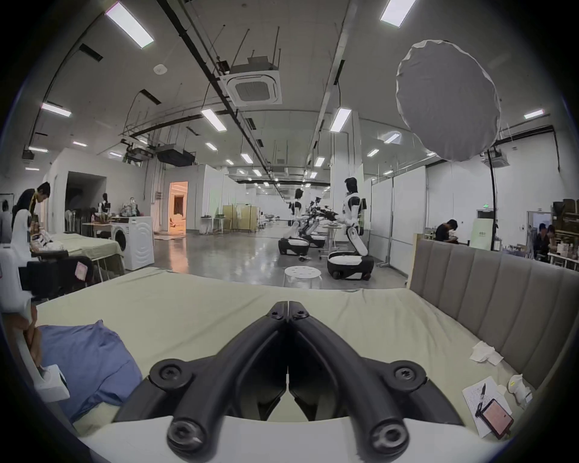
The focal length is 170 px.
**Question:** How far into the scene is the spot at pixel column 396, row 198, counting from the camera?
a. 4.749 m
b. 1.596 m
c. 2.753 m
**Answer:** c

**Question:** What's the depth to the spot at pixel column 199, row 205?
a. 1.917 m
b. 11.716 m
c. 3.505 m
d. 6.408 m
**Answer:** d

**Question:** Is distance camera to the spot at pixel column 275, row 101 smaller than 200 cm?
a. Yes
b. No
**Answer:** b

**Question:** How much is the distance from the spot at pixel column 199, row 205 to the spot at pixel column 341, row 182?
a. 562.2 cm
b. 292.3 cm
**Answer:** a

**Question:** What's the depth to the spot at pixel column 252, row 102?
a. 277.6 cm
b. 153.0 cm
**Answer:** a

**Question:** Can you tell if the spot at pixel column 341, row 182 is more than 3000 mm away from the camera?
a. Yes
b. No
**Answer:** a

